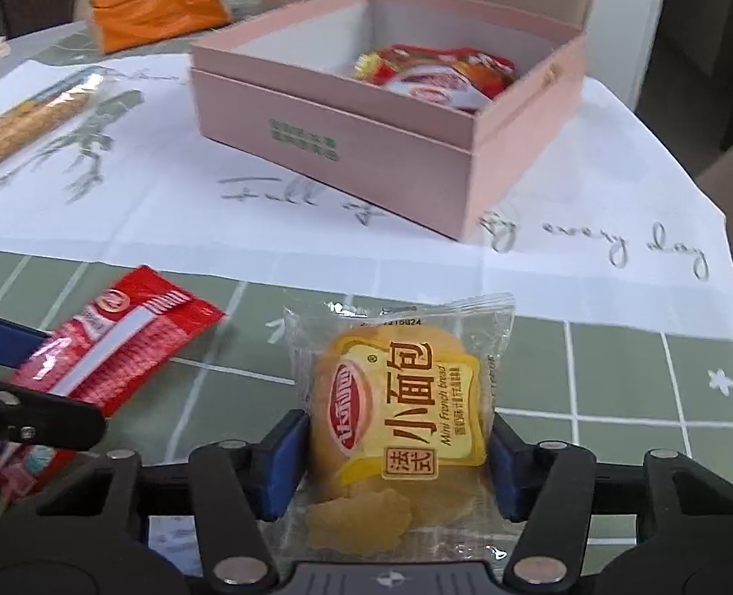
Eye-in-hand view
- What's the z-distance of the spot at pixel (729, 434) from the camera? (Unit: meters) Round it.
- 0.16m, roughly.
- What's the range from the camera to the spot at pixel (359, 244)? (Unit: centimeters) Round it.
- Roughly 24cm from the viewpoint.
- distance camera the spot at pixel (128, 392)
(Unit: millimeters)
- The spot at pixel (128, 392) sits about 175mm away.
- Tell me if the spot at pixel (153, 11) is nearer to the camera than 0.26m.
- no
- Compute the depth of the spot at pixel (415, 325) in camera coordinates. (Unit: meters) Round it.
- Roughly 0.13m.
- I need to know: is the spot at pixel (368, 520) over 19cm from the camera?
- no
